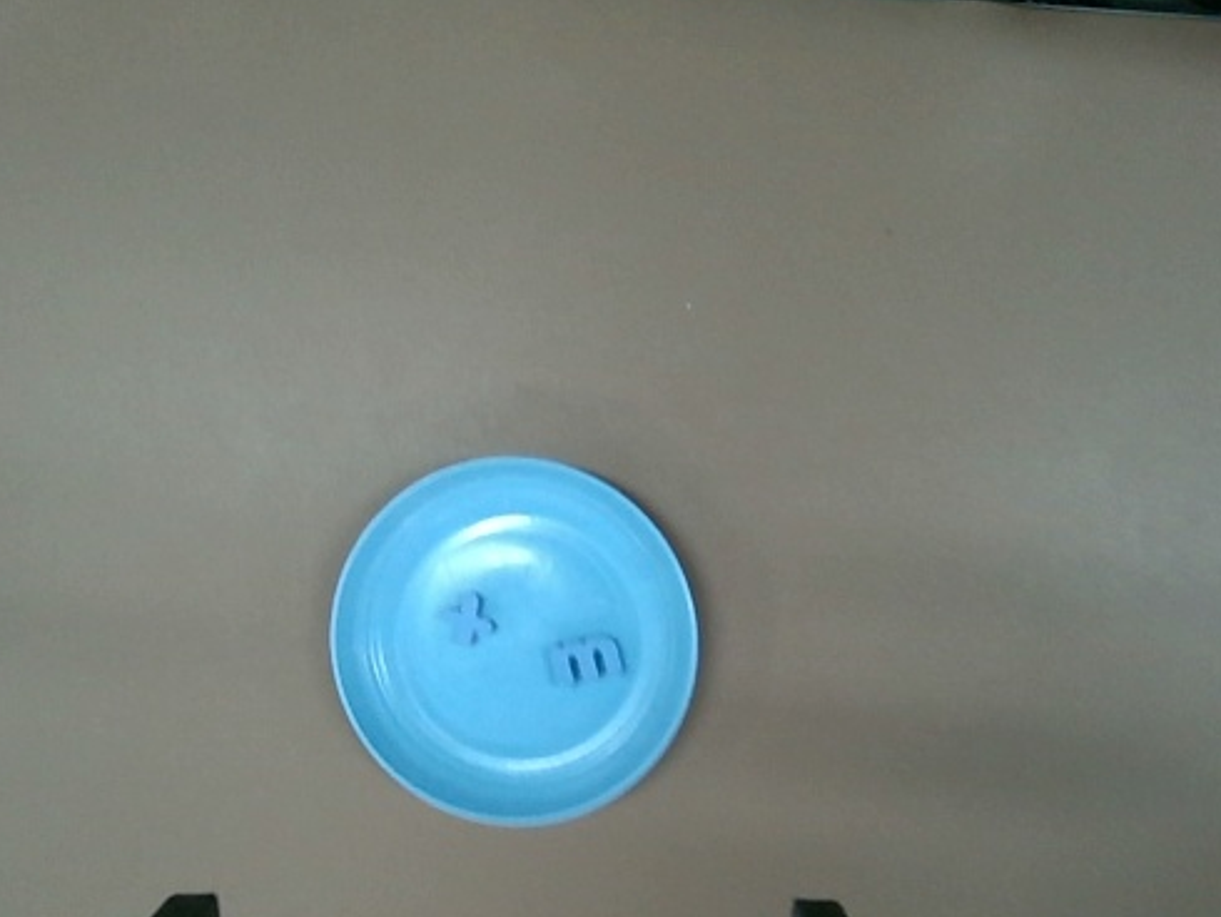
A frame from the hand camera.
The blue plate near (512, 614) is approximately 7.8 inches in width.
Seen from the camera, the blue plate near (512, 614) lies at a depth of 21.2 inches.
